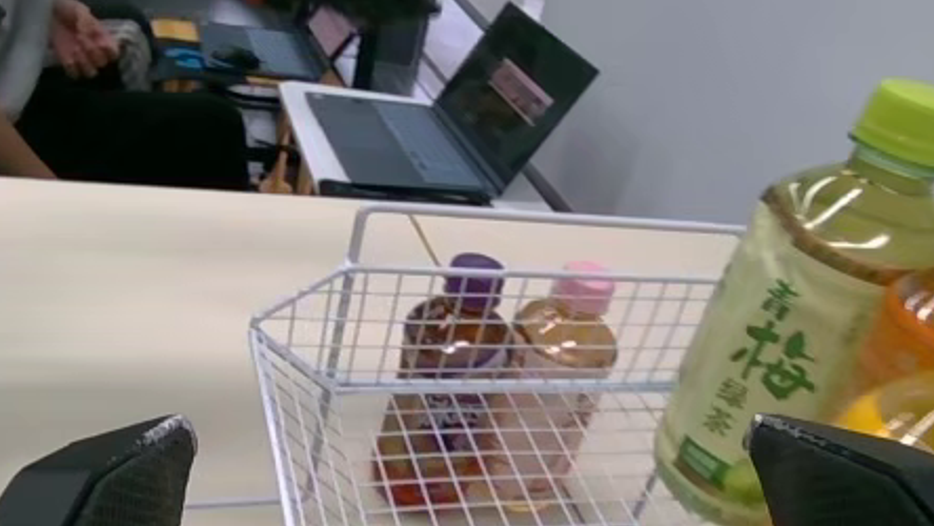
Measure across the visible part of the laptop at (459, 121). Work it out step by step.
True size ≈ 38.3 cm
Edge pixels: (347, 172), (587, 64)
Size in the image = √((587 - 347)² + (172 - 64)²) = 263 px
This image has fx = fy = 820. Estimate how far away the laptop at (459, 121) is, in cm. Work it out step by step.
Depth = focal length · true size / size in the image = 820 · 38.3 / 263 = 119.4 cm
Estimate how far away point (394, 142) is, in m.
1.26
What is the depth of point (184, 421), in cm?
10.0
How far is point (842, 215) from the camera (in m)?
0.24
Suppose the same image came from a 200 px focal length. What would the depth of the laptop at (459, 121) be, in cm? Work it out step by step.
Depth = focal length · true size / size in the image = 200 · 38.3 / 263 = 29.1 cm
